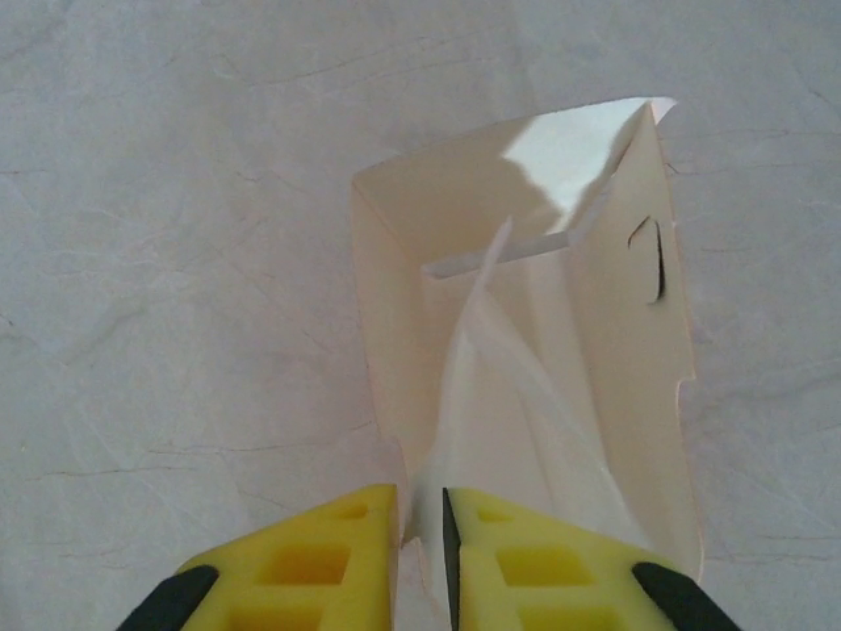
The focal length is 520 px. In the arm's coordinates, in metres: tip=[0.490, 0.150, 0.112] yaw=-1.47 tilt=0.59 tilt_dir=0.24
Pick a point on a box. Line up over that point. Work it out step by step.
Box: pixel (631, 381)
Where the gripper would land: (446, 448)
Gap right in the image ≈ 0.059 m
Gap up in the image ≈ 0.022 m
Image right, in the arm's axes = (cos(yaw), sin(yaw)) = (cos(-1.47), sin(-1.47)) = (0.101, -0.995)
Image up, in the arm's axes = (-sin(yaw), cos(yaw)) = (0.995, 0.101)
Move = gap right × image right + gap up × image up = 0.059 × (0.101, -0.995) + 0.022 × (0.995, 0.101) = (0.028, -0.056) m
Target = tip + move = (0.490, 0.150) + (0.028, -0.056) = (0.518, 0.094) m
Length of the move = √(0.028² + (-0.056)²) = 0.063 m
Lined up already (within 0.02 m)? 0.063 ≥ 0.02, so no
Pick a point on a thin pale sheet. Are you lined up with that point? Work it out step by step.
Thin pale sheet: pixel (493, 381)
Where the gripper would land: (446, 448)
Gap right in the image ≈ 0.016 m
Gap up in the image ≈ 0.022 m
Image right, in the arm's axes = (cos(yaw), sin(yaw)) = (cos(-1.47), sin(-1.47)) = (0.101, -0.995)
Image up, in the arm's axes = (-sin(yaw), cos(yaw)) = (0.995, 0.101)
Move = gap right × image right + gap up × image up = 0.016 × (0.101, -0.995) + 0.022 × (0.995, 0.101) = (0.024, -0.014) m
Target = tip + move = (0.490, 0.150) + (0.024, -0.014) = (0.514, 0.136) m
Length of the move = √(0.024² + (-0.014)²) = 0.028 m
Lined up (within 0.02 m)? 0.028 ≥ 0.02, so no
